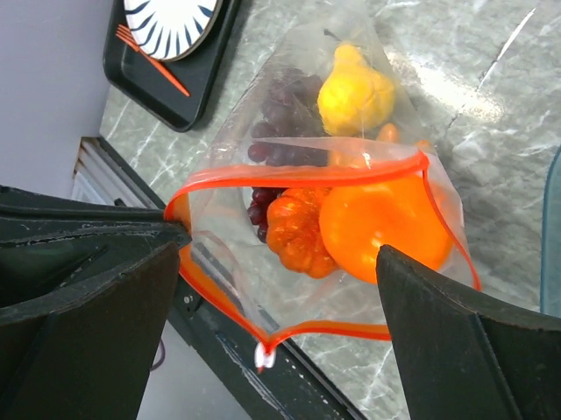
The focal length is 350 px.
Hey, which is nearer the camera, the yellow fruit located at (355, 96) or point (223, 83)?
The yellow fruit located at (355, 96) is closest.

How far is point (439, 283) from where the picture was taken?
Point (439, 283) sits about 0.098 m away.

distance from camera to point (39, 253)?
The depth is 0.139 m.

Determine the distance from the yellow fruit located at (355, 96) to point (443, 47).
Around 0.090 m, point to point.

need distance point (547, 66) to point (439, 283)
Looks like 0.251 m.

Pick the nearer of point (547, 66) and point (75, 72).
The nearer one is point (547, 66).

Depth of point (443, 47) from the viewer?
Looks like 0.292 m.

